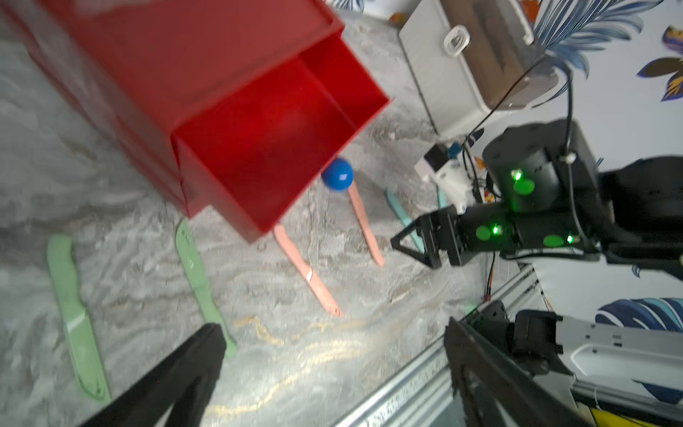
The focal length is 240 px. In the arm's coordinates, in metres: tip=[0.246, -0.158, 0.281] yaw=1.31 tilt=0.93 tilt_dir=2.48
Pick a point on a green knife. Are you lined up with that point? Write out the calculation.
Green knife: pixel (89, 369)
Where the gripper would land, going straight down: (241, 311)
Offset right in the picture: about -0.140 m
Offset up in the picture: about -0.049 m
Picture right, in the arm's axes = (cos(yaw), sin(yaw)) = (cos(1.31), sin(1.31)) = (0.258, 0.966)
Picture up, in the arm's axes = (-sin(yaw), cos(yaw)) = (-0.966, 0.258)
Move = offset right * picture right + offset up * picture up = -0.140 * (0.258, 0.966) + (-0.049) * (-0.966, 0.258) = (0.011, -0.148) m
New position = tip + move = (0.246, -0.158) + (0.011, -0.148) = (0.257, -0.306) m
Length of the move = sqrt(0.011^2 + (-0.148)^2) = 0.148 m
Lined up (within 0.02 m)? 0.148 >= 0.02, so no
